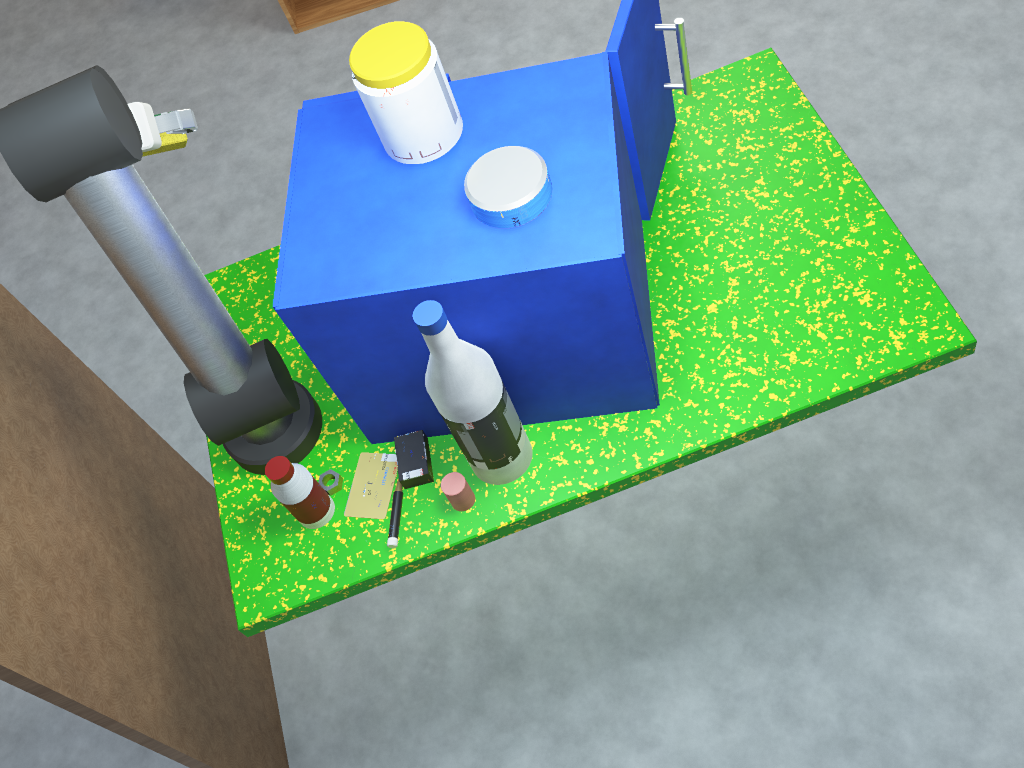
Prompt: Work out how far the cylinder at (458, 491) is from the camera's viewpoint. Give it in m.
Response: approx. 1.23 m

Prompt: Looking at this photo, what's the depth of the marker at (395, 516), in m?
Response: approx. 1.27 m

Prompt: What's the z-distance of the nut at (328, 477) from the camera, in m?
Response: approx. 1.33 m

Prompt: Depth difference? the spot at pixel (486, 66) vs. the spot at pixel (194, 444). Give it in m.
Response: approx. 0.39 m

